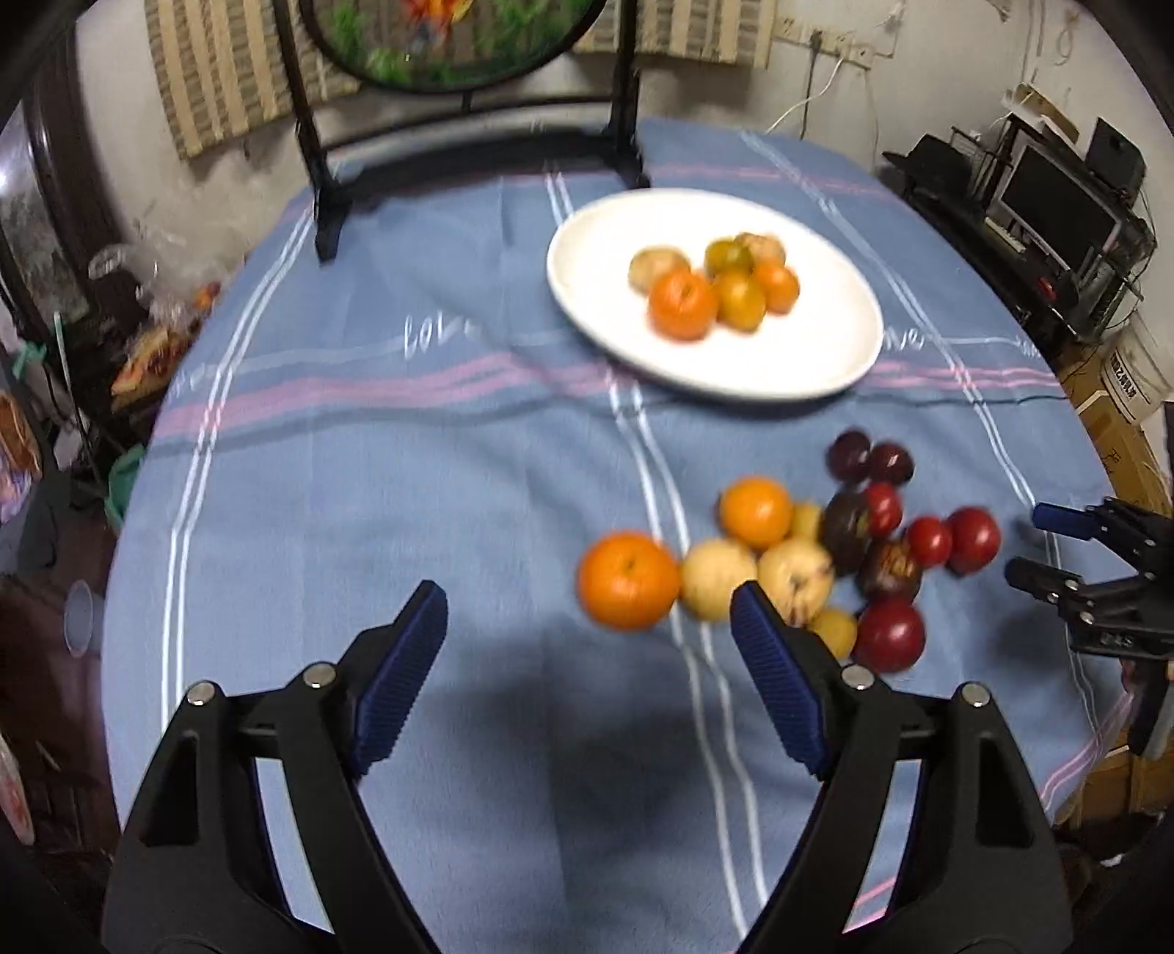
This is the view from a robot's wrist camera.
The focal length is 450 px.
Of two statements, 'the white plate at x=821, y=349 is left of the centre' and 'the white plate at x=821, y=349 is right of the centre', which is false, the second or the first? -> The first.
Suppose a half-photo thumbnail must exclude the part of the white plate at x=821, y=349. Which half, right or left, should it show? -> Left.
